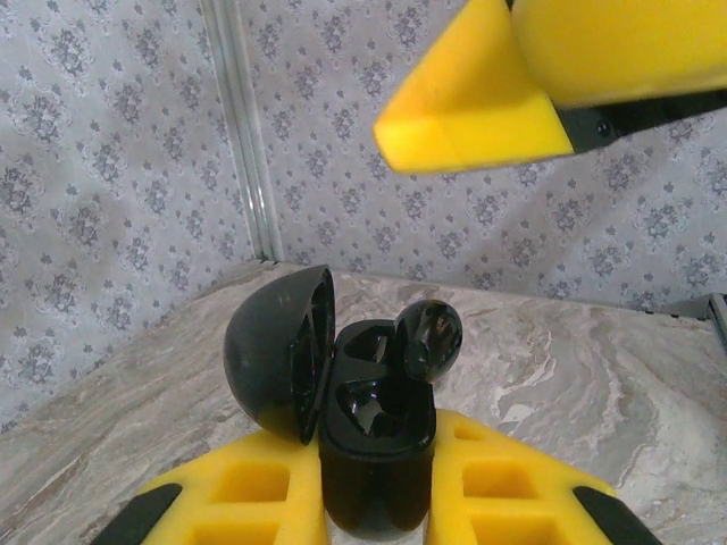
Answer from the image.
quick q: the black charging case at (369,500) under 20 centimeters from the cam?
1. Yes 2. No
1. Yes
Which of the lid at (273,352) or the spot at (82,140) is the shorter distance from the camera?
1. the lid at (273,352) 2. the spot at (82,140)
1. the lid at (273,352)
For this image, determine the depth of the spot at (402,167).
1. 5.7 centimeters 2. 8.4 centimeters 3. 12.4 centimeters
3. 12.4 centimeters
